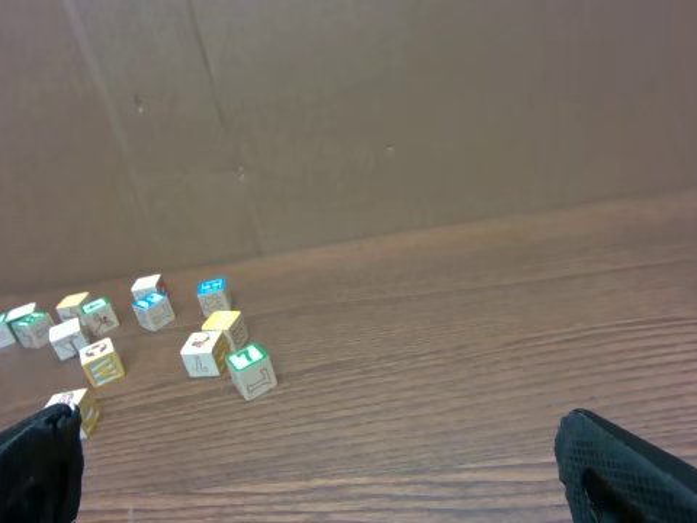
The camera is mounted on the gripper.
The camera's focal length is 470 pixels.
[request] Horizontally in the image, which side of the gripper is the pale wooden cube near (206, 349) on?
[reply] Left
[request] Which side of the teal-sided cube near (247, 362) are the gripper jaws on in the image, right or left?
[reply] Right
